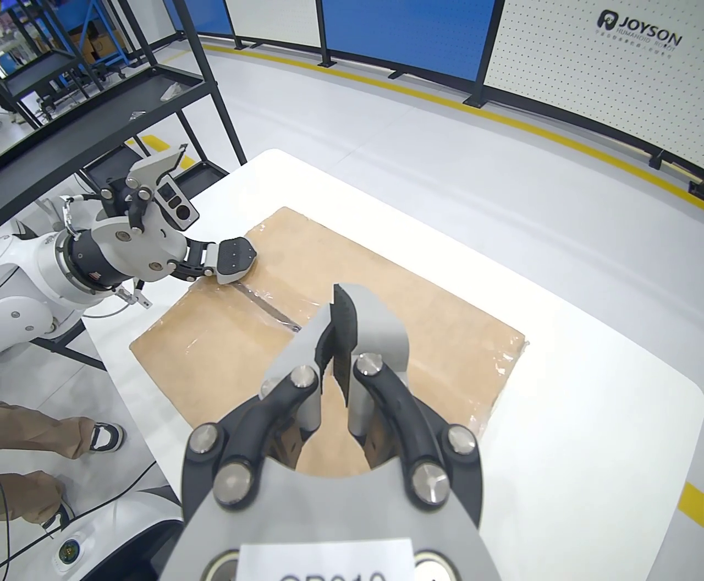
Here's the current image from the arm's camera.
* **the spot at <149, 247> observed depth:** 9.4 inches
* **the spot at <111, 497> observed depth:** 32.6 inches
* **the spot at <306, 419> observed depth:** 3.2 inches
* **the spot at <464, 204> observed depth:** 54.4 inches
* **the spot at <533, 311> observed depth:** 16.3 inches
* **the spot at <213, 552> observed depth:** 1.9 inches
